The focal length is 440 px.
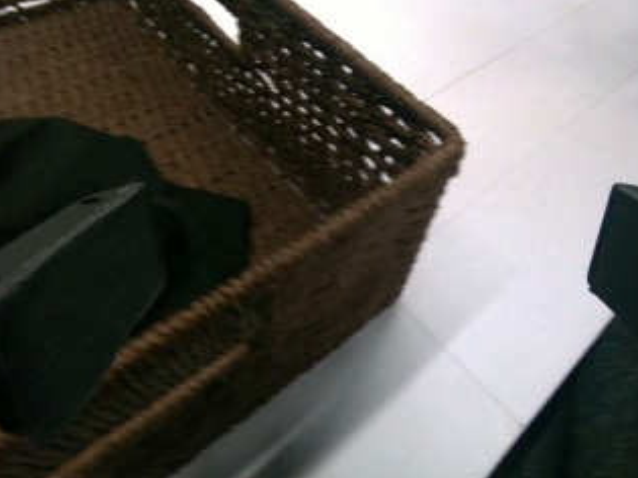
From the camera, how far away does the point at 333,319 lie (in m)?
0.189

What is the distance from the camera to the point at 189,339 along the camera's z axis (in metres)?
0.111

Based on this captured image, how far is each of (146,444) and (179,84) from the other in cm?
26.4

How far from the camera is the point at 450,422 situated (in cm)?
21.3

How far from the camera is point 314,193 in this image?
0.265 m

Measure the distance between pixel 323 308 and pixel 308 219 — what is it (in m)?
0.104

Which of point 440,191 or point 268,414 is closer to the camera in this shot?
point 440,191

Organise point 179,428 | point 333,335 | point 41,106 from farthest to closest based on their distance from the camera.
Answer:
point 41,106
point 333,335
point 179,428

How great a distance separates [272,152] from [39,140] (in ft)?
0.410

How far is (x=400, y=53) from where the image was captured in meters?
0.382

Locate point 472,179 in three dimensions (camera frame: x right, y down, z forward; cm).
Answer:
(10.9, -4.2, 30.5)

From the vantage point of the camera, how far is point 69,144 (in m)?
0.208

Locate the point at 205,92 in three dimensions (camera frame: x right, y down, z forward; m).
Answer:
(-0.082, -0.107, 0.326)

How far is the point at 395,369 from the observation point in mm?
226

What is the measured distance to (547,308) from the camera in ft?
0.822

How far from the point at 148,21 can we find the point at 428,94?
23.1 cm

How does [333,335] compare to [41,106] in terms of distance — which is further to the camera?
[41,106]
